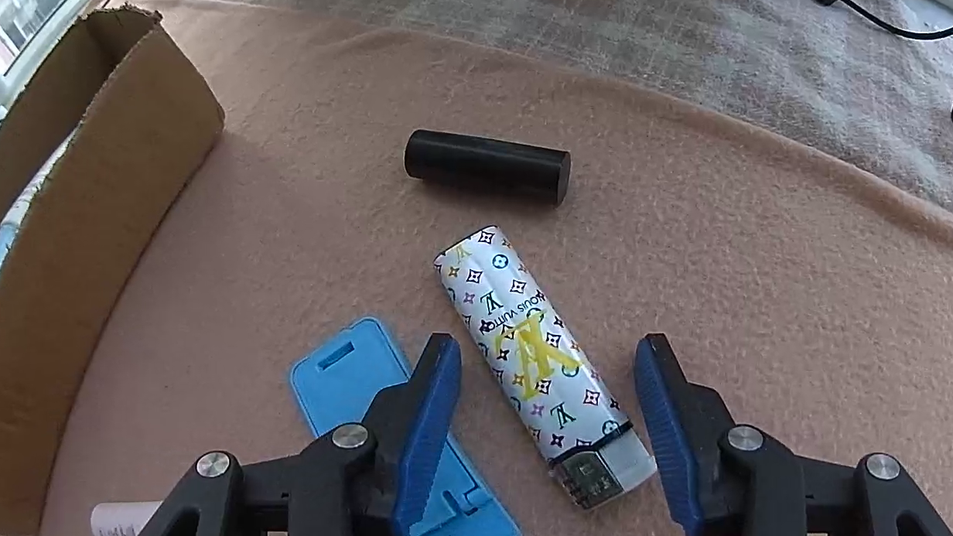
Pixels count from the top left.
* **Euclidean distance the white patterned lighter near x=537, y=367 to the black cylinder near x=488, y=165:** 0.062 m
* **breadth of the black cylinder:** 0.018 m
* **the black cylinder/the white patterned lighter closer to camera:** the white patterned lighter
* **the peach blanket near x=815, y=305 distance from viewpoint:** 0.127 m
